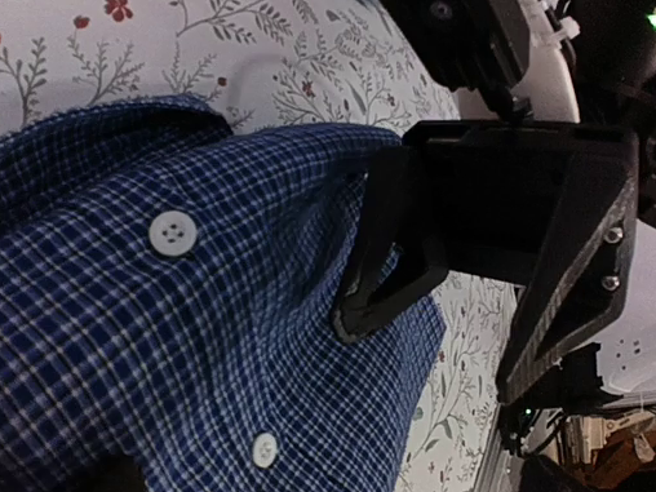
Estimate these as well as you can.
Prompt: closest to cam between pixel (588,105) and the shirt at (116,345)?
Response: shirt at (116,345)

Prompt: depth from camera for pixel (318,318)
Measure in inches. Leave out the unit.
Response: 8

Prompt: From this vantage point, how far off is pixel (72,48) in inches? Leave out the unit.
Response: 6

